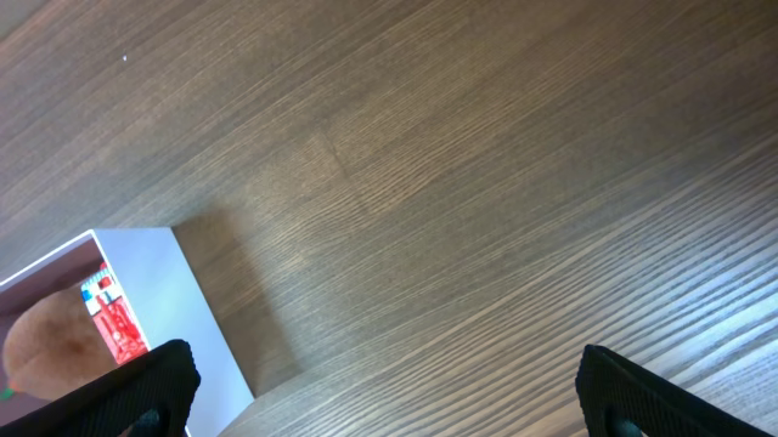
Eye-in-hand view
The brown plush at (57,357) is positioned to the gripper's left.
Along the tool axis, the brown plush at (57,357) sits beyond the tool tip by 17 cm.
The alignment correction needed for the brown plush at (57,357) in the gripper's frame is 27 cm left and 17 cm down.
